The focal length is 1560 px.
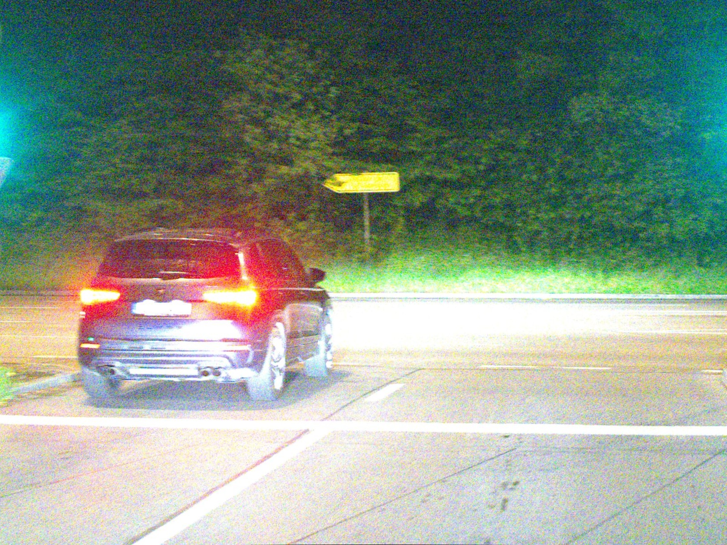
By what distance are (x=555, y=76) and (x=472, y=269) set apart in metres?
5.50

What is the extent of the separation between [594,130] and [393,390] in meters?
25.8

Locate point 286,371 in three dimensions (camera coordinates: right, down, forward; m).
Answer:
(-0.70, 0.89, 14.08)

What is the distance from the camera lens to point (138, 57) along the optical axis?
1753 inches

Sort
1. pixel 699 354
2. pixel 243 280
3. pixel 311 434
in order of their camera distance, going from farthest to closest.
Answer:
pixel 699 354 → pixel 243 280 → pixel 311 434

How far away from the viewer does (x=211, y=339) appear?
13.3 meters

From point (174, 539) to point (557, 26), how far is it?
34349 mm

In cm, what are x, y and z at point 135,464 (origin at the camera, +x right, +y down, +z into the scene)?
(-153, 128, 1045)

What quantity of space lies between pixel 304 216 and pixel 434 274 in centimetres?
482

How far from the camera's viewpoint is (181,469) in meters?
10.2

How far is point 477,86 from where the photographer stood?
43.4 meters

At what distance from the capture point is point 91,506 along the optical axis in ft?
28.9

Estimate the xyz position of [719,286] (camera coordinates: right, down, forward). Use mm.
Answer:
(8792, 350, 38473)

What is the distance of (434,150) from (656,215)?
612 centimetres

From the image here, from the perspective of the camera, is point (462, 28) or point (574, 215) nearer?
point (574, 215)

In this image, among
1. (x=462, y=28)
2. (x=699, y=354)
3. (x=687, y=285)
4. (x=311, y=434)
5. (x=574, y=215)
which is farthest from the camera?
(x=462, y=28)

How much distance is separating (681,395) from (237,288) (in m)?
4.55

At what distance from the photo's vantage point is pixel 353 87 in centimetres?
4360

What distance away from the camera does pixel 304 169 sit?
41.4 m

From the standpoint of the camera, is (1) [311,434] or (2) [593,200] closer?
(1) [311,434]

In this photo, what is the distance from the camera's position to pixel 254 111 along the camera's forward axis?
140 feet

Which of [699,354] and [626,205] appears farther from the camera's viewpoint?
[626,205]

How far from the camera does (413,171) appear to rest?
4174 cm
